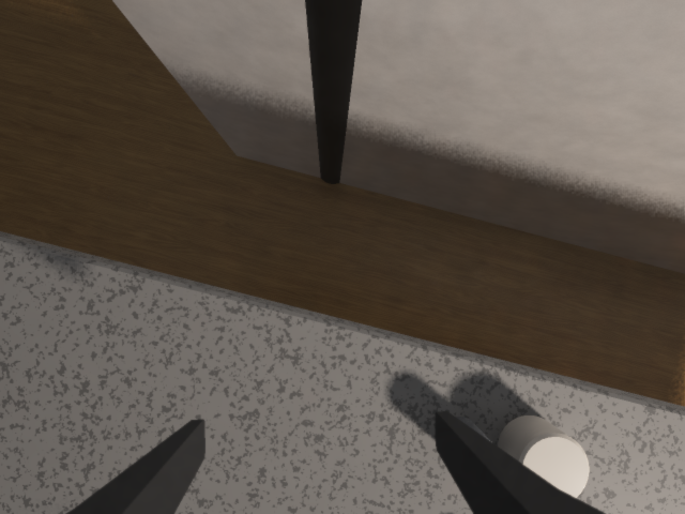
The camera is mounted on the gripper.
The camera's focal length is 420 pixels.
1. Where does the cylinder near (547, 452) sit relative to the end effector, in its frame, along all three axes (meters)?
0.107 m right / 0.026 m down / 0.039 m forward
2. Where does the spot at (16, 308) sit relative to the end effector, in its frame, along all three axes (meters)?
0.160 m left / 0.040 m up / 0.073 m forward
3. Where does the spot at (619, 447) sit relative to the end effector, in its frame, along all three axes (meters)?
0.162 m right / 0.036 m down / 0.065 m forward
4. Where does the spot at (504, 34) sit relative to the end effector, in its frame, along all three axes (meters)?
0.164 m right / 0.268 m up / 0.207 m forward
